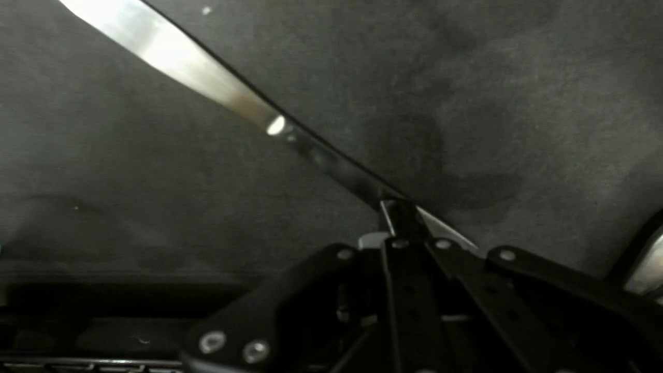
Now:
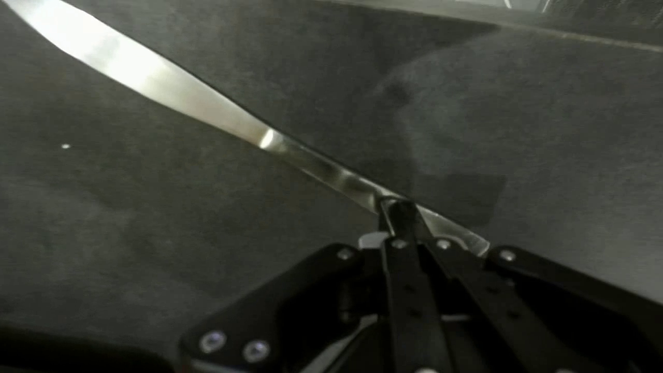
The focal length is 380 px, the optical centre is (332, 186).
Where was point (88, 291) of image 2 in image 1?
[255, 220]
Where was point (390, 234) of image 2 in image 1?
on the gripper
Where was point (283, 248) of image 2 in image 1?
[498, 96]
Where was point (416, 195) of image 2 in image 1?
moved
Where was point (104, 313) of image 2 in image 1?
[275, 244]
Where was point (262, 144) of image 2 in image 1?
moved
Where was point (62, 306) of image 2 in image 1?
[231, 244]
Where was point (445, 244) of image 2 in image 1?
on the gripper
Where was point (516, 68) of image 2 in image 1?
out of view
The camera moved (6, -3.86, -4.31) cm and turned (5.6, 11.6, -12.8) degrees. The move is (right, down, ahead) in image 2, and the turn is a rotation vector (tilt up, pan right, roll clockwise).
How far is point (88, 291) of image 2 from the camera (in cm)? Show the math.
In image 1: (255, 220)
Lens distortion: small
With the camera's turn undone = (255, 220) rotated by (-5.6, -11.6, 12.8) degrees = (159, 233)
Shift in x = 159 - 88 = 71 px
Pixels from centre = 159 - 332 = -173 px
Depth = (focal length × move right - pixels from centre × move ahead) / shift = (380 × 6 - (-173) × (-4.31)) / 71 = (2280 - 745.63) / 71 = 1534.37 / 71 = 21.6 cm
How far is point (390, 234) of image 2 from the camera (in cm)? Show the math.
In image 1: it moves with the camera, so can't triangulate
Depth by eye ≈ 14.1 cm
